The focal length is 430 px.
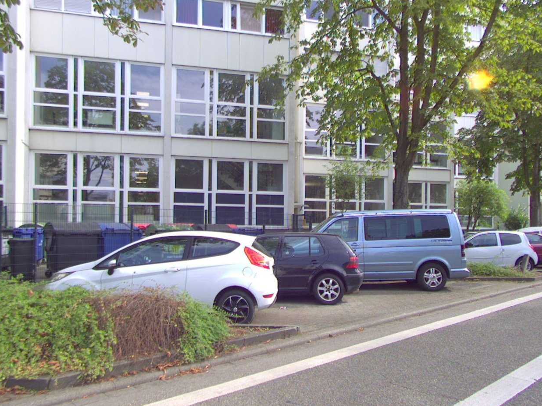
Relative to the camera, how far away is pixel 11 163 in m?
14.6

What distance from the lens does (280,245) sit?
8.93 metres

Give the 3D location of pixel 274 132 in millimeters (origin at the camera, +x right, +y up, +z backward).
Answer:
(138, 3056, -19603)

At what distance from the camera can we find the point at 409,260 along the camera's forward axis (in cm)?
1077

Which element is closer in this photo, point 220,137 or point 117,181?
point 117,181

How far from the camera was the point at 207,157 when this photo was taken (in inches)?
725

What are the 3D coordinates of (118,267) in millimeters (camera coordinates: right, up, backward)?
(-2360, -965, -6510)

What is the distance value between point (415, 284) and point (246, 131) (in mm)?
10133

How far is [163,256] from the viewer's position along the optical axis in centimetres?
659

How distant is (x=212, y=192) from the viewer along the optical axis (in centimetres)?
1839

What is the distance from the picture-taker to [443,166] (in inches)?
1117

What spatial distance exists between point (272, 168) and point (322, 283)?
42.3 feet

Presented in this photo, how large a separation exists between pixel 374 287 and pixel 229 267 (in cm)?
563

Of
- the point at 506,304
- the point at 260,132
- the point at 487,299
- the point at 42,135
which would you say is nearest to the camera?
the point at 506,304

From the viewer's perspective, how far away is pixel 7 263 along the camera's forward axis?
379 inches

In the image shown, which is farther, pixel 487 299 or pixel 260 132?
pixel 260 132

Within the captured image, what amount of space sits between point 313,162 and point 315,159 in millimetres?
207

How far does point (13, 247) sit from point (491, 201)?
2956 centimetres

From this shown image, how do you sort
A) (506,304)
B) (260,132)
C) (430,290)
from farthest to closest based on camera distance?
(260,132), (430,290), (506,304)

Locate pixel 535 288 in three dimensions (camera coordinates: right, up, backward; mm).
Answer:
(6527, -2055, -11154)

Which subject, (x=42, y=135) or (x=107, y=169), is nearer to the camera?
(x=42, y=135)

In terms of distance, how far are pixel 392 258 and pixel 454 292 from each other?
5.03 feet

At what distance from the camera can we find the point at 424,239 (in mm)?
10827
